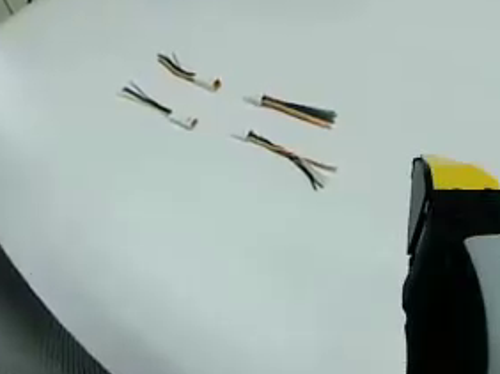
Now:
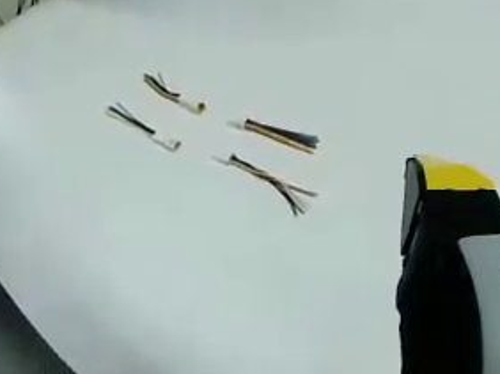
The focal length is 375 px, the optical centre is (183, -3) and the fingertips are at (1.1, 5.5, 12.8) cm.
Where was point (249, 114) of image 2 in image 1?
[265, 91]
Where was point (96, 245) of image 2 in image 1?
[111, 227]
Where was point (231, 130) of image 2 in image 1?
[248, 106]
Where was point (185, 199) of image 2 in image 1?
[202, 177]
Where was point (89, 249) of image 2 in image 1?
[104, 231]
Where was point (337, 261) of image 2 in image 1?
[357, 236]
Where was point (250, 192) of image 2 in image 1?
[268, 168]
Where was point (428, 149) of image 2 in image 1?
[436, 141]
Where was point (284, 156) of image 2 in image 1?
[302, 132]
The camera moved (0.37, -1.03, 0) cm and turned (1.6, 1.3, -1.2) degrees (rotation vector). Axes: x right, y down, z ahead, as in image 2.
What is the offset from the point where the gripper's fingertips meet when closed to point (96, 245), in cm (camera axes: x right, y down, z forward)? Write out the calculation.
Same point in image 1: (111, 227)
Lens distortion: too large to triangulate
Estimated depth ≈ 23.4 cm
Right of the camera ≈ -6.6 cm
Down from the camera ≈ 18.9 cm
From the fingertips = (right, down, depth) - fingertips = (-6.6, 18.9, 23.4) - (1.1, 5.5, 12.8) = (-7.7, 13.4, 10.6) cm
Would closing now pinch that exact spot? no
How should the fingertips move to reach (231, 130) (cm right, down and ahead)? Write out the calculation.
Same point in image 1: (248, 106)
Lens distortion: too large to triangulate
Estimated depth ≈ 31.6 cm
Right of the camera ≈ 4.2 cm
Down from the camera ≈ 11.8 cm
From the fingertips = (right, down, depth) - fingertips = (4.2, 11.8, 31.6) - (1.1, 5.5, 12.8) = (3.1, 6.3, 18.8) cm
Would closing now pinch that exact spot? no
